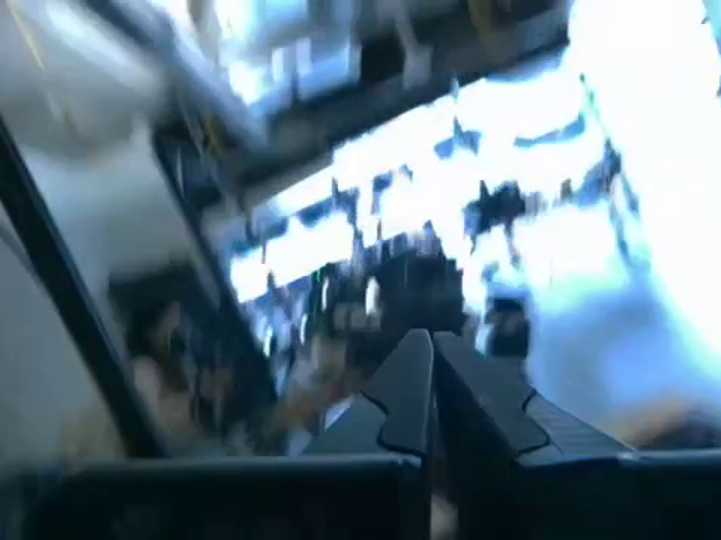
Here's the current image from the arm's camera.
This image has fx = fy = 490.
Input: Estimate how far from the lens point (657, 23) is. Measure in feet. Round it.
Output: about 12 feet
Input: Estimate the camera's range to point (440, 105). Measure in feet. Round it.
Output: about 13 feet
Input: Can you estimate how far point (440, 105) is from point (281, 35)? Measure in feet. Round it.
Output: about 4 feet
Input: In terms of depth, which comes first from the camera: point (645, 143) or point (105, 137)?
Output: point (105, 137)
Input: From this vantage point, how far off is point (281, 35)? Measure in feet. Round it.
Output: about 12 feet
